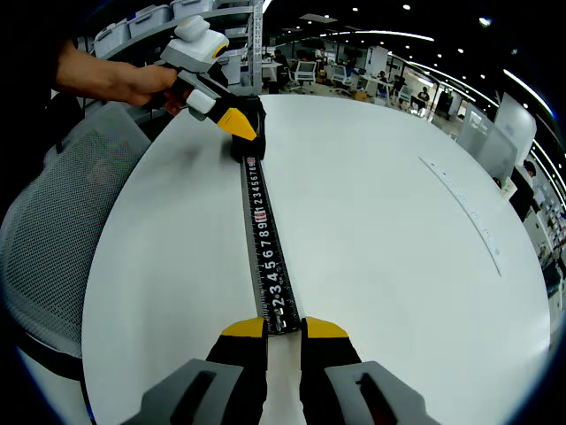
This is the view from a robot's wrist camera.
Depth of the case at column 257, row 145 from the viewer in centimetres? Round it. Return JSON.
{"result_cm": 23}
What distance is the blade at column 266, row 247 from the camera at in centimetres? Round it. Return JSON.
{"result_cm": 15}
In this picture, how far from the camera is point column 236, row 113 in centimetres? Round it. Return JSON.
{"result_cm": 19}
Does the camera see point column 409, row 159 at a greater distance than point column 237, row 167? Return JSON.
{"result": true}
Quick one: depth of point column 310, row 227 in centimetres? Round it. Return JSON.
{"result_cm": 18}
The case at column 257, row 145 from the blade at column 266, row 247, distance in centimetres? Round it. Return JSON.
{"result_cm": 15}
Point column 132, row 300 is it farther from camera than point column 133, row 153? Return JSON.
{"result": false}
